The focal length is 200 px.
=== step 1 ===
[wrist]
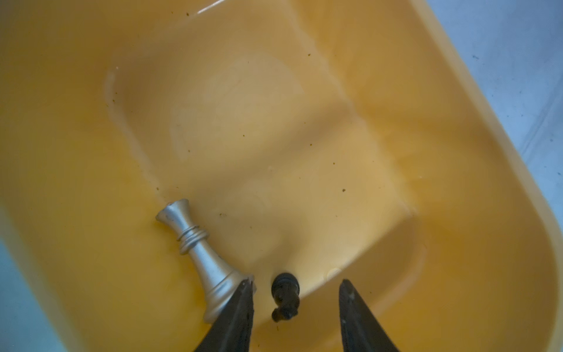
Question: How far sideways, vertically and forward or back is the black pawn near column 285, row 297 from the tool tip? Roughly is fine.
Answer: 0 centimetres to the left, 2 centimetres down and 1 centimetre forward from the fingertips.

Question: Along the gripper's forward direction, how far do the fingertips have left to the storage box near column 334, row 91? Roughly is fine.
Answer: That'd be 8 centimetres.

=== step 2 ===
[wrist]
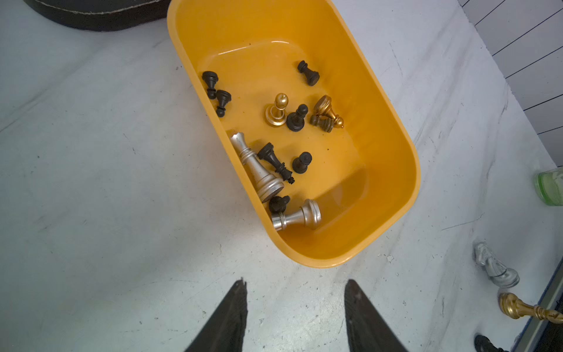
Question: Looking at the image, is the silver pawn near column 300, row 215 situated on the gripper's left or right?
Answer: I'm going with right.

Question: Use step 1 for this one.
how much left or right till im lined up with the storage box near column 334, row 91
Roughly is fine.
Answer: Around 3 centimetres to the right.

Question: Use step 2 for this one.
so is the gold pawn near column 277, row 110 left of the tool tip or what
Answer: Yes.

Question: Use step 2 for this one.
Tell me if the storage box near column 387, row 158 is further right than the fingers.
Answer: Yes.

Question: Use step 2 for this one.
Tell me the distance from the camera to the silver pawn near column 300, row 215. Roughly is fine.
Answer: Roughly 19 centimetres.

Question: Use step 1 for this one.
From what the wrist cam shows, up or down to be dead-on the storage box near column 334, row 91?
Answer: Move up in the image.

